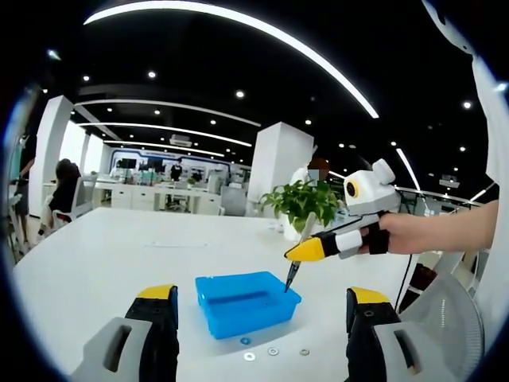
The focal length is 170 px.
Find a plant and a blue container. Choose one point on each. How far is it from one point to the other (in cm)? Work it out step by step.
Plant: pixel (297, 199), depth ≈ 75.5 cm
Blue container: pixel (241, 304), depth ≈ 30.0 cm
Difference in the image plane ≈ 30.9 cm
Depth difference = 75.5 − 30.0 = 45.5 cm
Straight-line distance = √(difference in the image plane² + depth difference²) = √(30.9² + 45.5²) = 55.0 cm
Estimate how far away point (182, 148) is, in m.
4.543
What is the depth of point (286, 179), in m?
3.146
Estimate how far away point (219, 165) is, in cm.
482.5
